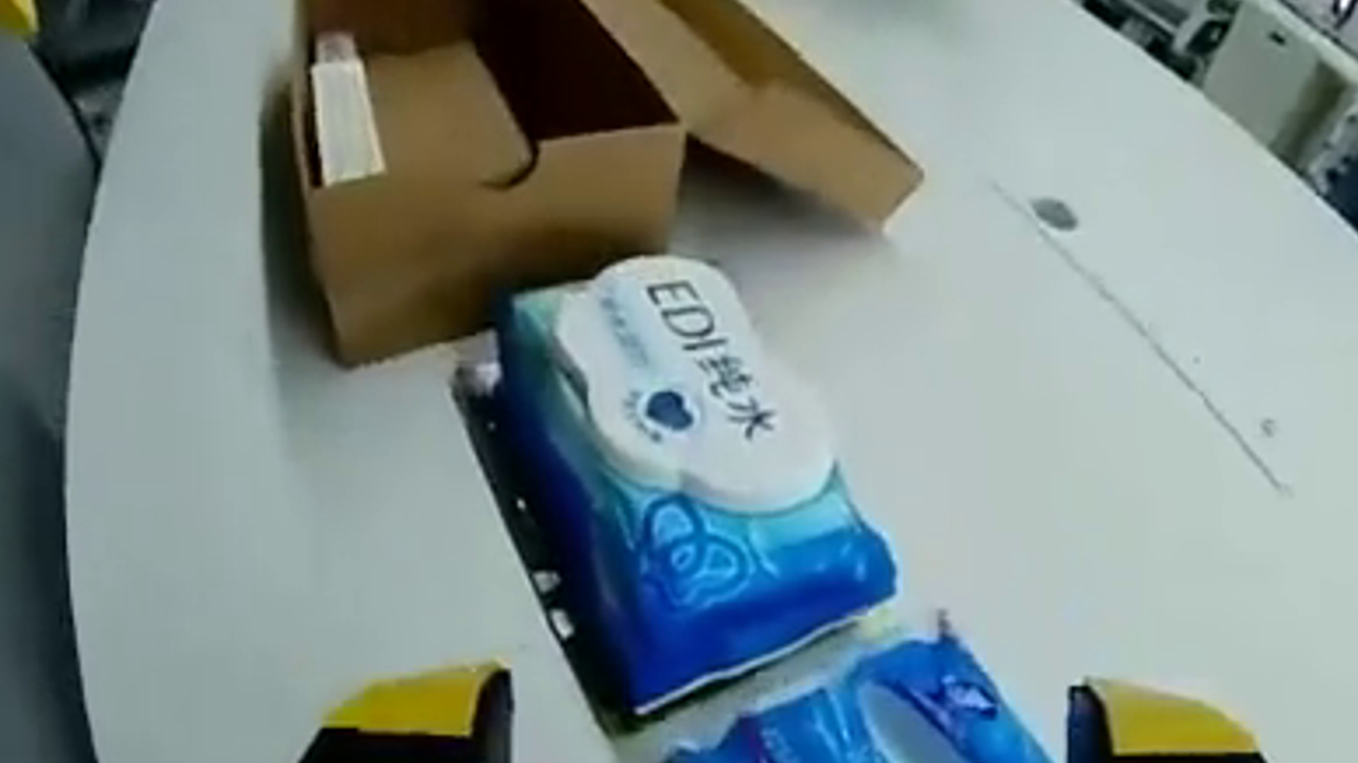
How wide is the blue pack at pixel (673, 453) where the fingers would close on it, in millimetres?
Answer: 97 millimetres.
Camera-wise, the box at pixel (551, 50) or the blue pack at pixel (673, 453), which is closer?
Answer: The blue pack.
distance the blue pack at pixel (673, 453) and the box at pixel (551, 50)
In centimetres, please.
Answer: 28 centimetres.
